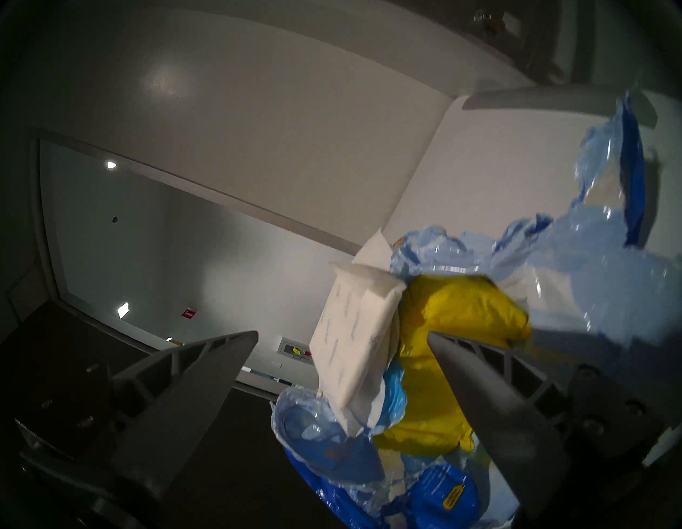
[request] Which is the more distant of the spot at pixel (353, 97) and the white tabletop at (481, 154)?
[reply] spot at pixel (353, 97)
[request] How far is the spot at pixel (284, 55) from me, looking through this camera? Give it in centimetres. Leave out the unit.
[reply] 53.9
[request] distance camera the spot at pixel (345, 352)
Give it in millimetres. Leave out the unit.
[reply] 173
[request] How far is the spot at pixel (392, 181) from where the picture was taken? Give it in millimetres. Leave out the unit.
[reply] 660
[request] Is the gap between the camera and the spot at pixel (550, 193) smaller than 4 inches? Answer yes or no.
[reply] no
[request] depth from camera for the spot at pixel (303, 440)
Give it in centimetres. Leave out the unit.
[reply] 15.6
